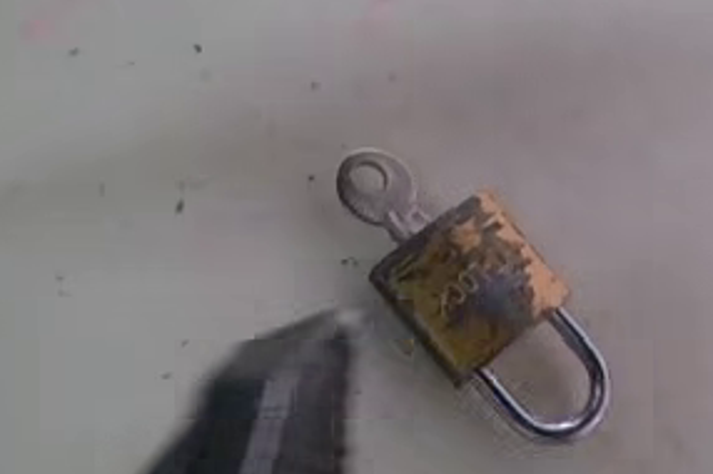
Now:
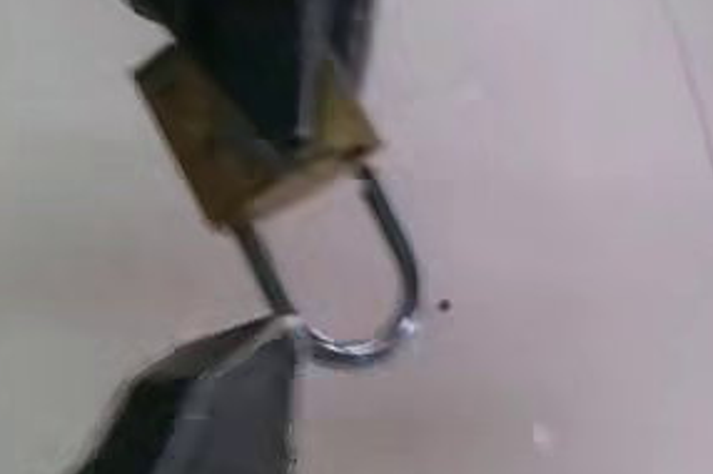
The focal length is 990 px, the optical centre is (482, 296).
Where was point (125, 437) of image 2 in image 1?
on the gripper
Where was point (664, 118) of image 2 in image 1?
out of view
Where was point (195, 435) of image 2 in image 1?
on the gripper
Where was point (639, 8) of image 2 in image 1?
out of view
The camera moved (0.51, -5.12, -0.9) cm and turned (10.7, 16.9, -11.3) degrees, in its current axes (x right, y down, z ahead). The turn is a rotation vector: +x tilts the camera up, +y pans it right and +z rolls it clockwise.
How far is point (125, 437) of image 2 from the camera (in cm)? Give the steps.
Match in image 1: it moves with the camera, so can't triangulate
Depth ~ 7.0 cm
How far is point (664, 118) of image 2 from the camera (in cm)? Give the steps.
Match in image 1: out of view, so can't triangulate
Depth ~ 31.8 cm
